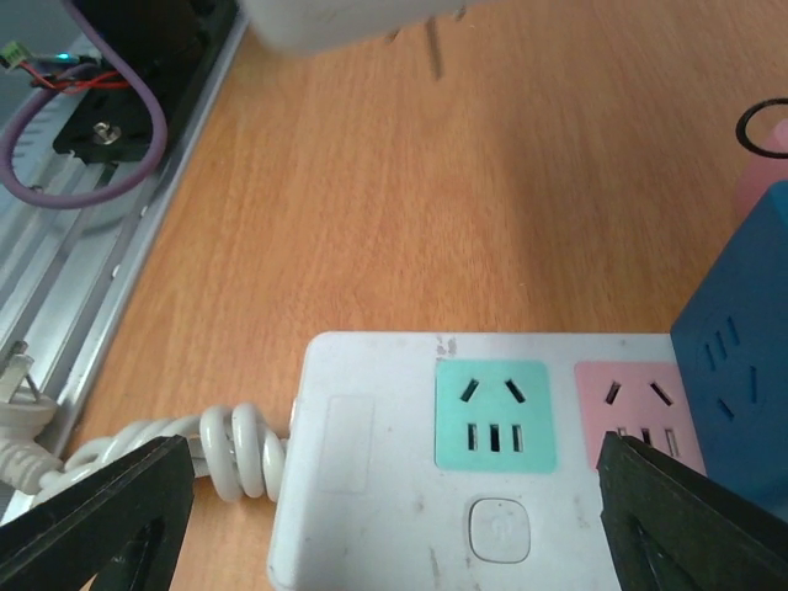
The socket at pixel (369,406) sideways from the fingers: how far? Tell me briefly. -> It's 0.7 centimetres to the left.
What is the depth gap between the gripper fingertips and the socket at pixel (369,406), along the approach direction only? Tell me briefly. -> That'd be 4.6 centimetres.
